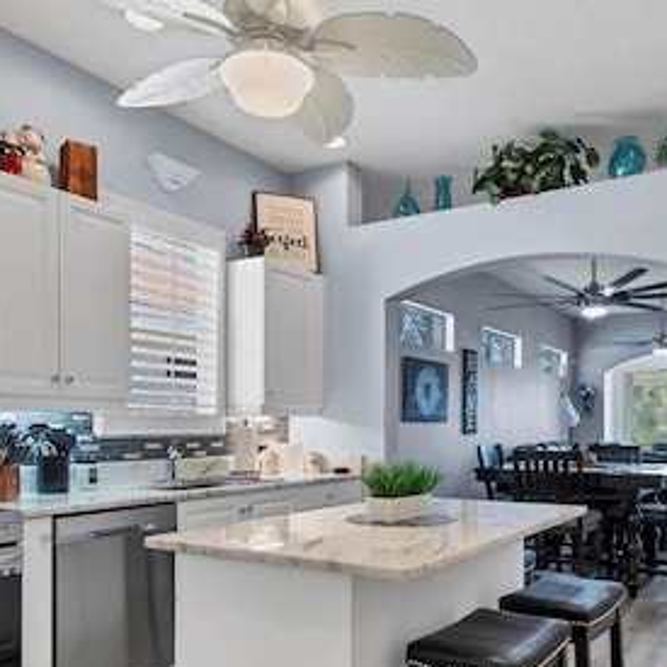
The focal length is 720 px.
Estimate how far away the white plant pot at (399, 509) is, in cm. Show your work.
Edges: (365, 511), (431, 507)
Physical size ≈ 22.0 cm
Size in pixels = √((431 − 365)² + (511 − 507)²) = 66 px
Depth = focal length × physical size / size in pixels = 720 × 22.0 / 66 = 240.0 cm
